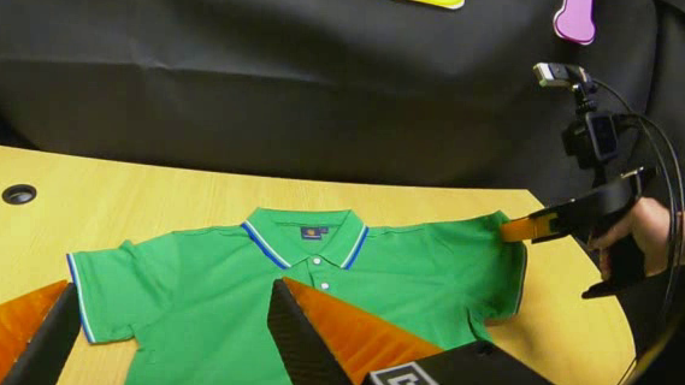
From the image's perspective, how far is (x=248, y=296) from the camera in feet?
1.258

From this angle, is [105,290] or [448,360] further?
[105,290]

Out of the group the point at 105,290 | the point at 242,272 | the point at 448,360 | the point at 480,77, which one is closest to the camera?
the point at 448,360

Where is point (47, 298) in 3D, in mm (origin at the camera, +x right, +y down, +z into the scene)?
(-100, 50, 105)

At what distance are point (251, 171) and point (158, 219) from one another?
0.207 meters

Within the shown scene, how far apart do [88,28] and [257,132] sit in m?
0.326

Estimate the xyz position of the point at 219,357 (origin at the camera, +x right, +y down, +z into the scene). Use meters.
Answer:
(-0.092, 0.171, 0.306)

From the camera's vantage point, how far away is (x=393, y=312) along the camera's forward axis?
40.6 centimetres

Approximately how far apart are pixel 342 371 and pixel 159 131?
1.827 feet

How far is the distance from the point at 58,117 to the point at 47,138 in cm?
5.6

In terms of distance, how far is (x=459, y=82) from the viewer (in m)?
0.607

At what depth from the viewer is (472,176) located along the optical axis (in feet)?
2.433

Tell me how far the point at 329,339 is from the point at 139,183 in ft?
1.634

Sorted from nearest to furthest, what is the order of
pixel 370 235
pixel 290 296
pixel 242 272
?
pixel 290 296
pixel 242 272
pixel 370 235

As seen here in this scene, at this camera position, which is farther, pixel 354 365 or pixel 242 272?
pixel 242 272

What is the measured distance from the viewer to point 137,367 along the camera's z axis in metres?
0.270

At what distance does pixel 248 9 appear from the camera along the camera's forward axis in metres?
0.478

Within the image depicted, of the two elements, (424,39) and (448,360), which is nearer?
(448,360)

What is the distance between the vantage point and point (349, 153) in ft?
2.133

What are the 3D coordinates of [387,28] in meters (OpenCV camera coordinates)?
(0.085, -0.266, 0.533)

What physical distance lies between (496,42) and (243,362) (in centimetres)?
62.4

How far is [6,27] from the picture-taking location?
368 millimetres

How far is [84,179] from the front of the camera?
18.79 inches
